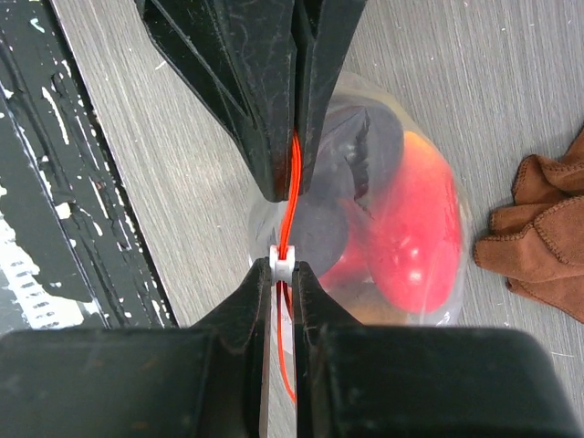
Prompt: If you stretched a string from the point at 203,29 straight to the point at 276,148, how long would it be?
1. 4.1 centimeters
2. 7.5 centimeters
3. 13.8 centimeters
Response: 1. 4.1 centimeters

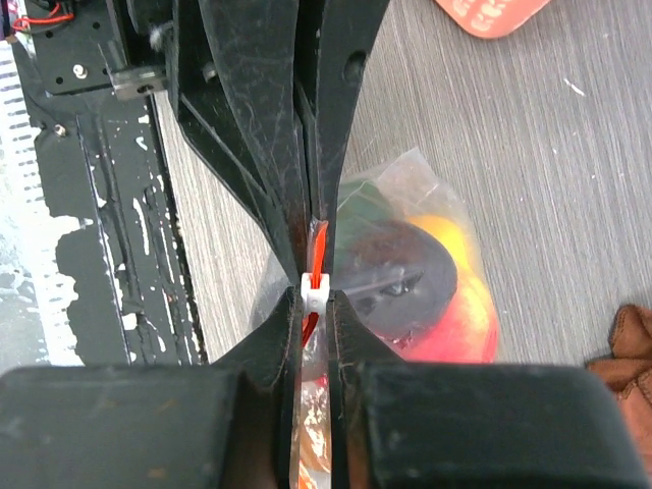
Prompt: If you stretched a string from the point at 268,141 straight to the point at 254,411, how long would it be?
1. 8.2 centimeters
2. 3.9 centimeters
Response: 1. 8.2 centimeters

